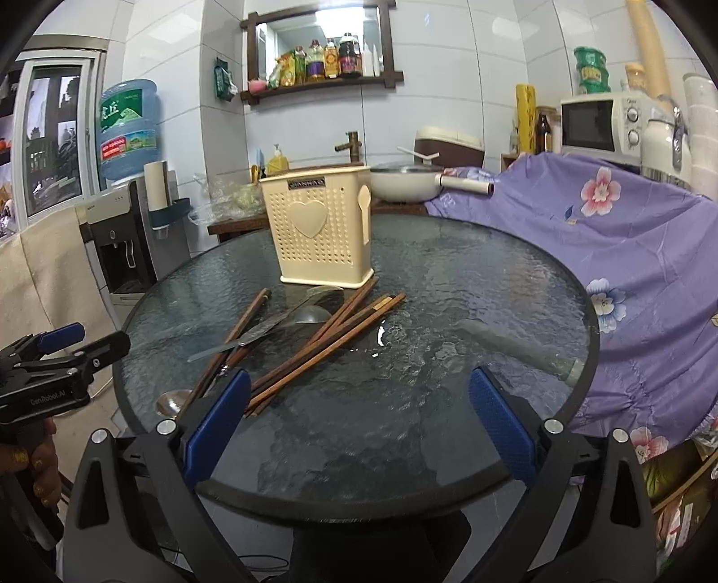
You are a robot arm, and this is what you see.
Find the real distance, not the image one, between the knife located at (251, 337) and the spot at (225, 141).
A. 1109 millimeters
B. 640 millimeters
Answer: A. 1109 millimeters
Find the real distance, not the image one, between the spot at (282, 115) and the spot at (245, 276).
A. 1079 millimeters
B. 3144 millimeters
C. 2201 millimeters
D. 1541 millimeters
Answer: A. 1079 millimeters
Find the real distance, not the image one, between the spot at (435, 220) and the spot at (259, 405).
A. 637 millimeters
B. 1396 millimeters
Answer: A. 637 millimeters
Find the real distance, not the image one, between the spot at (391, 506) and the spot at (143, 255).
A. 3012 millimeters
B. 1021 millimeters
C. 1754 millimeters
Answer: B. 1021 millimeters
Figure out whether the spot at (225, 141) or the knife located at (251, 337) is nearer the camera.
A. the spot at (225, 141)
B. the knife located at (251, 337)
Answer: B. the knife located at (251, 337)
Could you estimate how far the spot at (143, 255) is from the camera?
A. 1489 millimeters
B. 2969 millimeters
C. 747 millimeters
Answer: C. 747 millimeters
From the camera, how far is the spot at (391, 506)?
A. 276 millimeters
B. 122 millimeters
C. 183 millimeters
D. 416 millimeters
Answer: B. 122 millimeters
